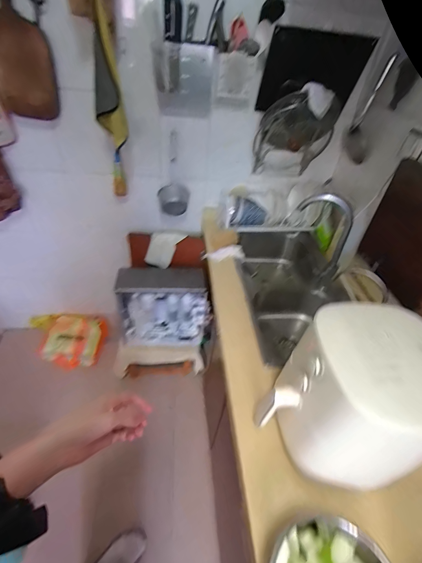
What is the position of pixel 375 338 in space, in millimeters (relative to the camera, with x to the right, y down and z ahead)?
(284, 99, 484)

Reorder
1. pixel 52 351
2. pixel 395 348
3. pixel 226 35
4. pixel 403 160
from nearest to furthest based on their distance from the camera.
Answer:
1. pixel 395 348
2. pixel 403 160
3. pixel 226 35
4. pixel 52 351

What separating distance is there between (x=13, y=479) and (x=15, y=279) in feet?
5.00

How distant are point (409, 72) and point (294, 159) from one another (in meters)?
0.43

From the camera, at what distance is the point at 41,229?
140.7cm

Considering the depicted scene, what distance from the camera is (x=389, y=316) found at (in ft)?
1.76

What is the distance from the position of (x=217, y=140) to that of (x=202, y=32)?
319 millimetres

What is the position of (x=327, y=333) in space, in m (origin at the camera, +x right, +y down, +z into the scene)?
(0.208, 0.092, 0.498)

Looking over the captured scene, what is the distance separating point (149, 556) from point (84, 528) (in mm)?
265

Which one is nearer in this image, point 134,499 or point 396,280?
point 396,280

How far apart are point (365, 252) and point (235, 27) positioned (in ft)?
2.72

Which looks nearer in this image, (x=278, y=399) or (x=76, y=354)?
(x=278, y=399)

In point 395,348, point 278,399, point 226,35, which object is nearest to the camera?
point 395,348

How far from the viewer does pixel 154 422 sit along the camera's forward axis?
1.32 metres

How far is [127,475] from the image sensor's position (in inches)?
47.18

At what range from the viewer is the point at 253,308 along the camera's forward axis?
103.9 centimetres

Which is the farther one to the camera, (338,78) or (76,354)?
(76,354)

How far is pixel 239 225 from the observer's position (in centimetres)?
117.6

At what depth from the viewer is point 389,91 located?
2.873 ft

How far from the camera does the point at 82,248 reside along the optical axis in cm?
160.9

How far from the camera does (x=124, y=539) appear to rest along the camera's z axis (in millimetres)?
1049

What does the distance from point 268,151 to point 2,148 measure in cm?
99.9

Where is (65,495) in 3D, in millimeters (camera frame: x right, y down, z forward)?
(-584, 857, 1123)
